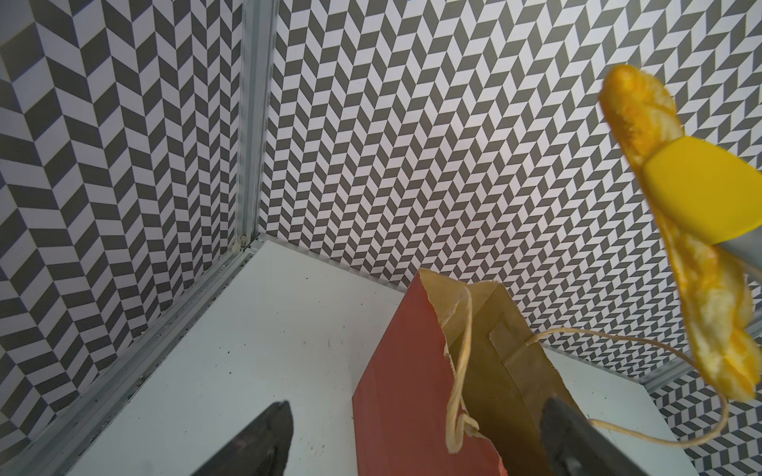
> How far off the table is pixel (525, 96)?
Around 40.9 centimeters
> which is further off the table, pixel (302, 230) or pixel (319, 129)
Pixel (319, 129)
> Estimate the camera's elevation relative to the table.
Around 41.0 centimeters
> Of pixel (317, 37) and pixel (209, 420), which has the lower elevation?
Pixel (209, 420)
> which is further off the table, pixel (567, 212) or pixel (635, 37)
Pixel (635, 37)
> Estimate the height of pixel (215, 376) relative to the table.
Around 0.0 centimeters
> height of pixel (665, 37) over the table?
Around 53.7 centimeters
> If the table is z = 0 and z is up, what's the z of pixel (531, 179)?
Around 31.3 centimeters
